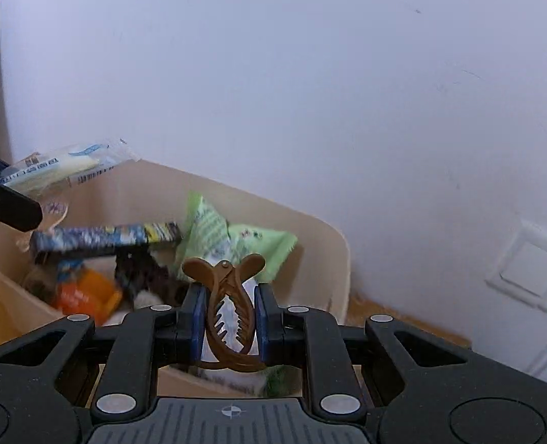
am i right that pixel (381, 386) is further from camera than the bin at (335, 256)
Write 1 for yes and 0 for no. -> 0
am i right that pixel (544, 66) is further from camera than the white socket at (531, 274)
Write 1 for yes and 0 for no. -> 0
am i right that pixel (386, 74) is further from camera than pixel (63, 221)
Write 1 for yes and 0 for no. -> 0
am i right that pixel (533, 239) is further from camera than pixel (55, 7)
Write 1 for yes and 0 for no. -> 0
